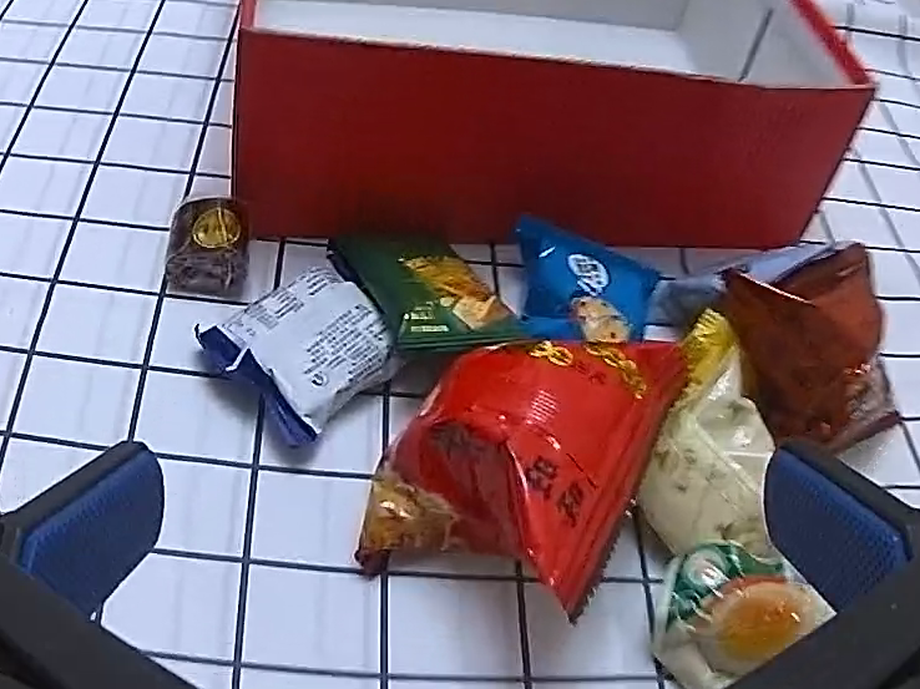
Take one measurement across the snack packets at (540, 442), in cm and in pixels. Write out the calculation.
Real span ≈ 7.2 cm
Endpoints: (430, 394), (638, 486)
Span in the image = √((638 − 430)² + (486 − 394)²) = 227 px
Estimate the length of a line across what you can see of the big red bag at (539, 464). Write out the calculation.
Real span ≈ 7.3 cm
Endpoints: (419, 410), (631, 505)
Span in the image = √((631 − 419)² + (505 − 410)²) = 232 px
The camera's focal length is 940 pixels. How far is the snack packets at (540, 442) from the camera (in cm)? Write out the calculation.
Distance = focal length × real span ÷ span in the image = 940 × 7.2 ÷ 227 = 29.8 cm
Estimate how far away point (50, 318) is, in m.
0.349
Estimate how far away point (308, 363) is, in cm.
34.0
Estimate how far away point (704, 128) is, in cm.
38.5
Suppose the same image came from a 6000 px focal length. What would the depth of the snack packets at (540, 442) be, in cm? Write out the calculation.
Distance = focal length × real span ÷ span in the image = 6000 × 7.2 ÷ 227 = 190.3 cm
